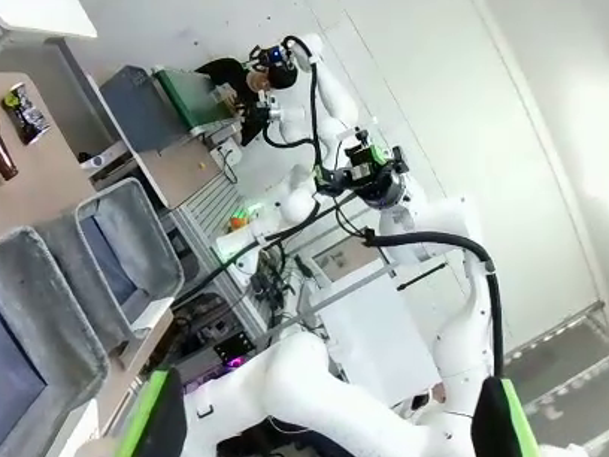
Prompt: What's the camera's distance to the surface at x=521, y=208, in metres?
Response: 3.404 metres

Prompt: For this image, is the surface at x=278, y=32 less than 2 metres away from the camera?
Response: nope

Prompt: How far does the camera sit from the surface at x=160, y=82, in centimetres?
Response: 186.7 centimetres

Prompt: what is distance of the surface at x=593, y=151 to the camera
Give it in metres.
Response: 2.732 metres

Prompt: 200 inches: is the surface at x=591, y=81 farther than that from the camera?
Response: nope

